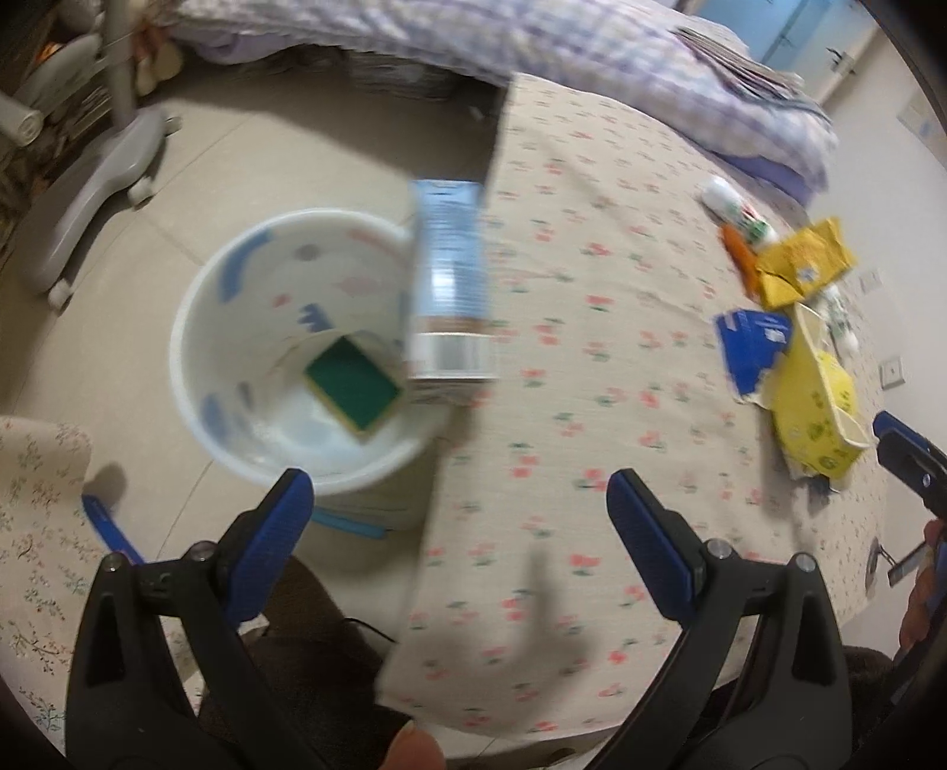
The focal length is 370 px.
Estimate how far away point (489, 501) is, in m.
0.178
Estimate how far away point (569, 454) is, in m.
0.187
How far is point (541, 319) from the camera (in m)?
0.215
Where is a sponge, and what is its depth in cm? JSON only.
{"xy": [347, 381], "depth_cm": 34.3}
